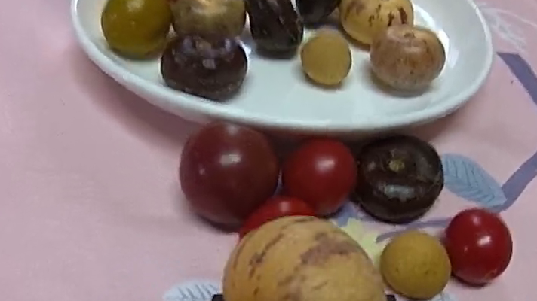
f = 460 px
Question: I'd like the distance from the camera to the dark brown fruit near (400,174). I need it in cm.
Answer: 19.6 centimetres from the camera.

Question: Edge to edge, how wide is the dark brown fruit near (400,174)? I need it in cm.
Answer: Somewhere near 3.8 centimetres.

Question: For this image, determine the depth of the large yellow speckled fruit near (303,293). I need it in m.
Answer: 0.092 metres or so.

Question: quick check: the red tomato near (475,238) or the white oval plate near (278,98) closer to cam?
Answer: The red tomato, by the look of it.

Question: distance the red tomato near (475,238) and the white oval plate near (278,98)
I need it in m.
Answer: I get 0.119 metres.

